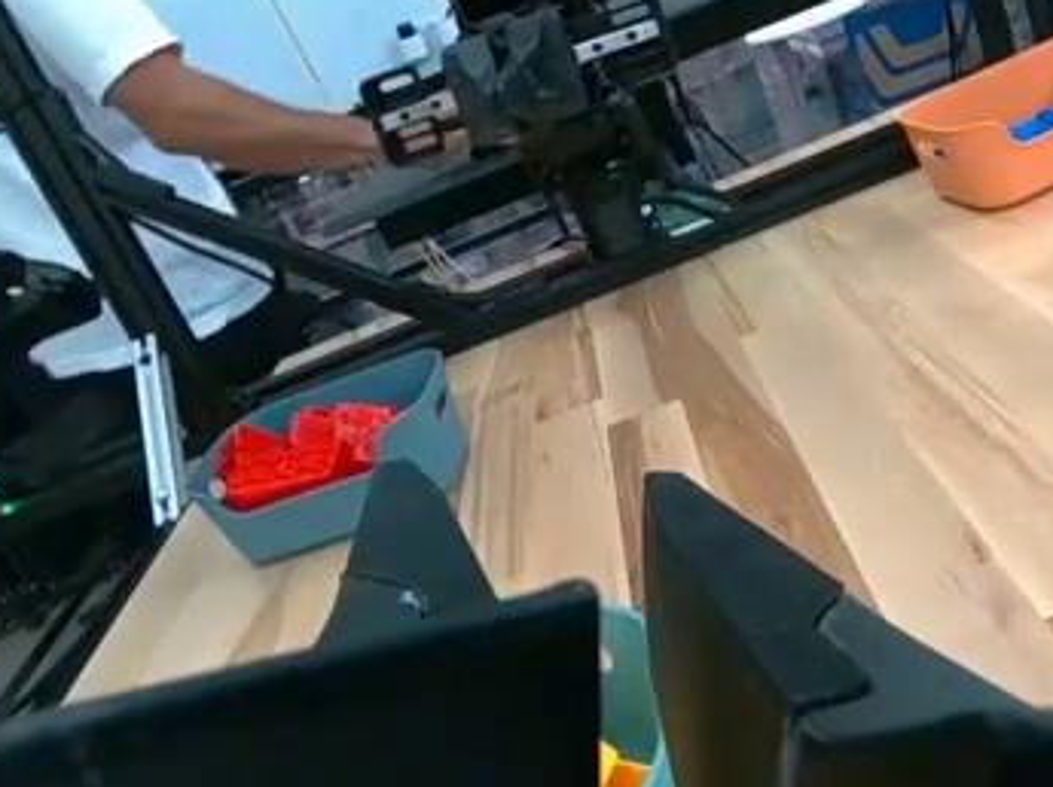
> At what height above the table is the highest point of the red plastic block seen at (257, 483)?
~0.049 m.
